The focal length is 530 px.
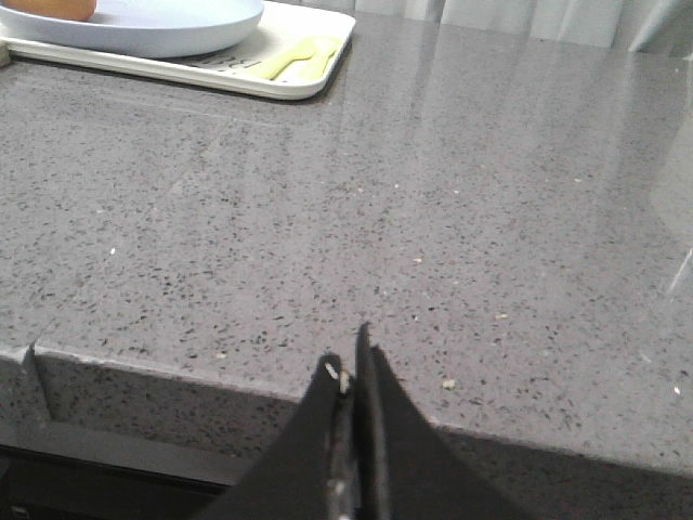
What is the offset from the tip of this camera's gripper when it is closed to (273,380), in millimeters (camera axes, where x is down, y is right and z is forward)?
(12, -26, 60)

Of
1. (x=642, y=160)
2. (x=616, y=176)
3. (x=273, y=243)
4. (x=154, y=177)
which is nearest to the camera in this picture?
(x=273, y=243)

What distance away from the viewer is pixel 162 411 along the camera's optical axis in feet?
0.597

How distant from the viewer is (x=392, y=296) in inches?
8.67

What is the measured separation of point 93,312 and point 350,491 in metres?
0.138

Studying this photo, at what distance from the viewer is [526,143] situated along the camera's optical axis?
14.83 inches

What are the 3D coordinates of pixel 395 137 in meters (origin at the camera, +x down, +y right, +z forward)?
(-0.075, 0.036, 0.360)

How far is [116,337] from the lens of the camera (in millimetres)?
185

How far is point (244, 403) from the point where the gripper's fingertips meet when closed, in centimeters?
7.2

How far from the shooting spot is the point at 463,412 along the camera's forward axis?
0.175 metres

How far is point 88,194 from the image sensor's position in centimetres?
25.6

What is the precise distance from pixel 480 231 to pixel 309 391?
19.5 centimetres

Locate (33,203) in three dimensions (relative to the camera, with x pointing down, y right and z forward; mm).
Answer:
(-20, -141, 245)

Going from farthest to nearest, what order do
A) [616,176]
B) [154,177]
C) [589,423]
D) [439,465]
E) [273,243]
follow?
[616,176]
[154,177]
[273,243]
[589,423]
[439,465]

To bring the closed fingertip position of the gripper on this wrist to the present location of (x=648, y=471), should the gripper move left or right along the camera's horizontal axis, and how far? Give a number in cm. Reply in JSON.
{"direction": "right", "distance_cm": 9.2}

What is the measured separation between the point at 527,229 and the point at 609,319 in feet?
0.224

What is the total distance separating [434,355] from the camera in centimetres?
19.5

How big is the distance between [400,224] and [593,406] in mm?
121

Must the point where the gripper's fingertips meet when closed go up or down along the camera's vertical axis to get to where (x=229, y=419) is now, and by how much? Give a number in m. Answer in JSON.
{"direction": "down", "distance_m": 0.026}

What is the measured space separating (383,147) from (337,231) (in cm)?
10.7

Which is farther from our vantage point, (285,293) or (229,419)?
(285,293)

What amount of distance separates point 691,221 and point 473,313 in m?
0.176

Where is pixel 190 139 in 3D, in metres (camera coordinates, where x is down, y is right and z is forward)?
(-0.064, -0.091, 0.317)

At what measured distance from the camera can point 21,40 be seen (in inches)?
15.15

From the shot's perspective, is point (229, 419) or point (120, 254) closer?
point (229, 419)

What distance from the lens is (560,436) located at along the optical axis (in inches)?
6.79

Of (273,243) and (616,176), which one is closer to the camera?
(273,243)
